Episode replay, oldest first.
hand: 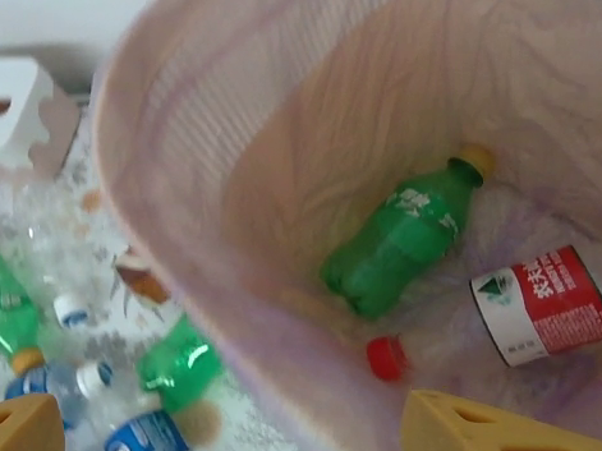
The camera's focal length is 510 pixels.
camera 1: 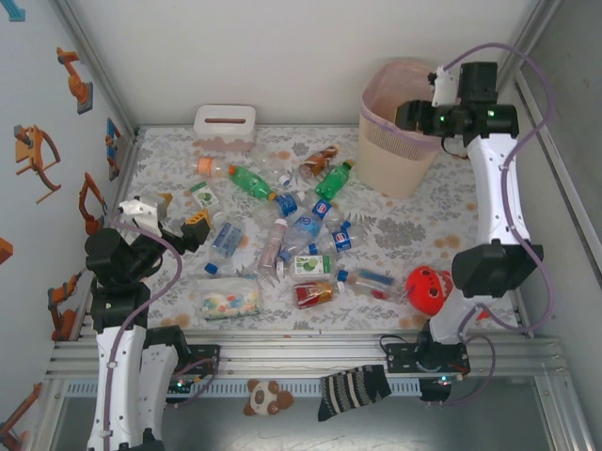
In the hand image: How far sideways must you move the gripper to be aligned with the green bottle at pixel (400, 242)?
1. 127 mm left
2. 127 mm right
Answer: 2
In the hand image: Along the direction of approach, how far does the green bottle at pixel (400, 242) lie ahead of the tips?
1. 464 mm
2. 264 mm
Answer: 2
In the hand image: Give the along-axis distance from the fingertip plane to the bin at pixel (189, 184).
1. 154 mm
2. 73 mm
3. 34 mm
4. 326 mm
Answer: 1
